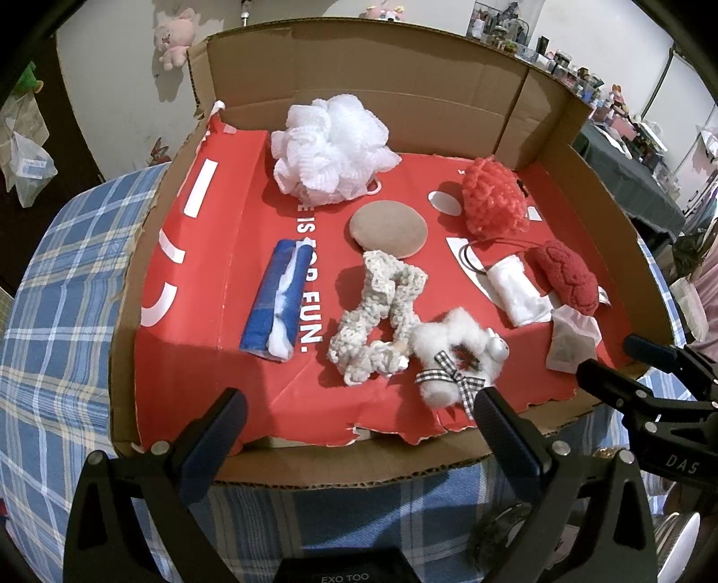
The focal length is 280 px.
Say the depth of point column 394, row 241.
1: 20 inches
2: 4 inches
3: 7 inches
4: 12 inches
3
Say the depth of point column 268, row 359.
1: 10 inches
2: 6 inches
2
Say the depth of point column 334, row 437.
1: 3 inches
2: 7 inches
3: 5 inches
3
